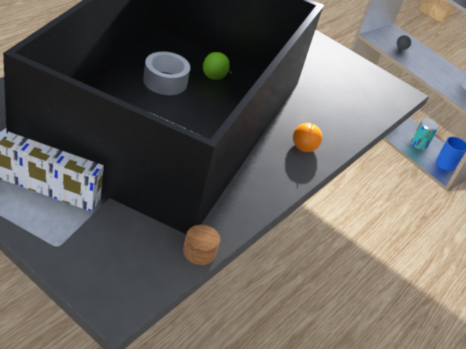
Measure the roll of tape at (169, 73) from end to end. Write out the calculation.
Real span ≈ 9.9 cm
Endpoints: (144, 69), (188, 77)
Span in pixels = √((188 − 144)² + (77 − 69)²) = 45 px
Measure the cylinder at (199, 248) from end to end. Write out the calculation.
Real span ≈ 7.0 cm
Endpoints: (196, 264), (206, 225)
Span in pixels = √((206 − 196)² + (264 − 225)²) = 40 px
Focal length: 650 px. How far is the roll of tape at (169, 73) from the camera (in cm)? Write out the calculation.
Distance = focal length × real span ÷ span in pixels = 650 × 9.9 ÷ 45 = 143.0 cm
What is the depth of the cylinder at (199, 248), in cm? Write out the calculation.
Distance = focal length × real span ÷ span in pixels = 650 × 7.0 ÷ 40 = 113.8 cm
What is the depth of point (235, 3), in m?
1.54
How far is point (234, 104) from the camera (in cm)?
149.6
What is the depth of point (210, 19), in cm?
159.4
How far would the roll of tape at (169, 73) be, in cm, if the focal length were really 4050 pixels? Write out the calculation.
Distance = focal length × real span ÷ span in pixels = 4050 × 9.9 ÷ 45 = 891.0 cm
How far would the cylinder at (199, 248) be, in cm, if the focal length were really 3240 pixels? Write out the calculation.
Distance = focal length × real span ÷ span in pixels = 3240 × 7.0 ÷ 40 = 567.0 cm
